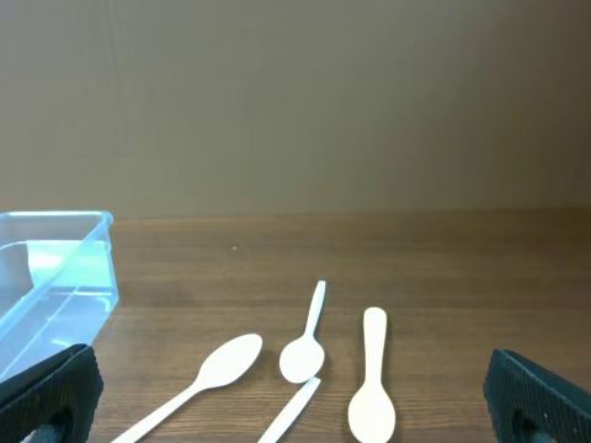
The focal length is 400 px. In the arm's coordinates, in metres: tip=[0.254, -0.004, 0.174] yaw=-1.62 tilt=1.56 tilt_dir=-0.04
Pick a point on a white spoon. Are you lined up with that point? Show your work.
White spoon: at (225, 364)
Spot straight below the gripper: below the picture
Offset right in the picture: about -0.061 m
Offset up in the picture: about 0.186 m
Picture right, in the arm's axes = (cos(yaw), sin(yaw)) = (cos(-1.62), sin(-1.62)) = (-0.049, -0.999)
Picture up, in the arm's axes = (-sin(yaw), cos(yaw)) = (0.999, -0.049)
Move = offset right * picture right + offset up * picture up = -0.061 * (-0.049, -0.999) + 0.186 * (0.999, -0.049) = (0.189, 0.052) m
Target = tip + move = (0.254, -0.004) + (0.189, 0.052) = (0.443, 0.048) m
Length of the move = sqrt(0.189^2 + 0.052^2) = 0.196 m
Lined up (within 0.02 m)? 0.196 >= 0.02, so no
